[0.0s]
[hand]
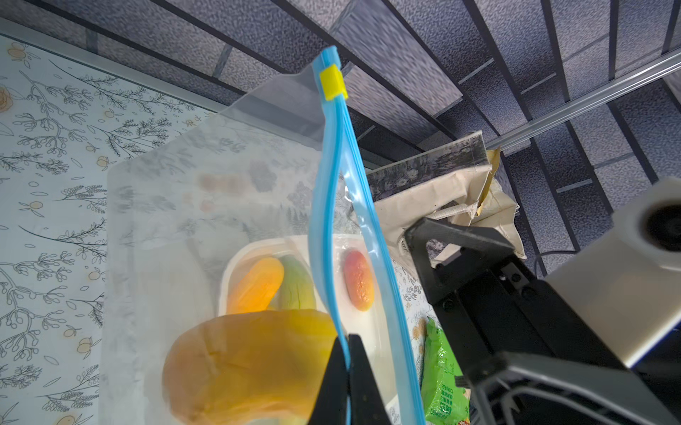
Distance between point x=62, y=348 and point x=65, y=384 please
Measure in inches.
About 1.3 inches.
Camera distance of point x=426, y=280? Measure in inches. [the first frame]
Roughly 5.7 inches from the viewpoint.
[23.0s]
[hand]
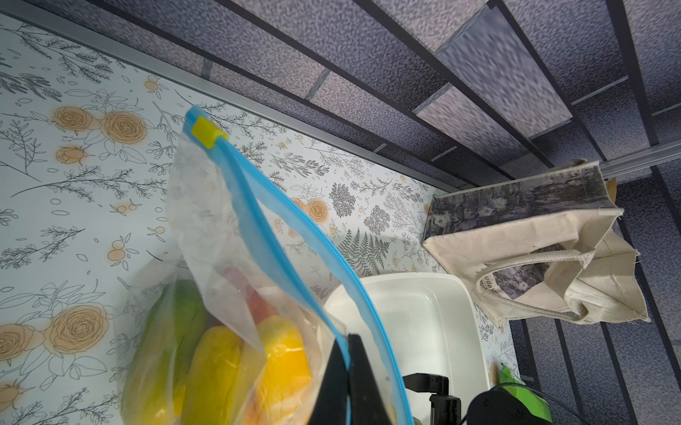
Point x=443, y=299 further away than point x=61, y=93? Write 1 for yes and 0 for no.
1
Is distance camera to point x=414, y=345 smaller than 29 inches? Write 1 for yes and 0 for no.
1
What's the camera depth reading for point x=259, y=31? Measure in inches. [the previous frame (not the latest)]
That's 14.3 inches.
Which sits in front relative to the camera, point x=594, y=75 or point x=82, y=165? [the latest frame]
Point x=82, y=165, I think.
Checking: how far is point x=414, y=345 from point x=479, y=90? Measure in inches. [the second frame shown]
approx 17.8 inches
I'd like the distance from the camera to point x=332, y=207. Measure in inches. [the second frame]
It's about 16.9 inches away.
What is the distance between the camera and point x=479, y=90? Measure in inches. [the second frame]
Depth: 16.4 inches.
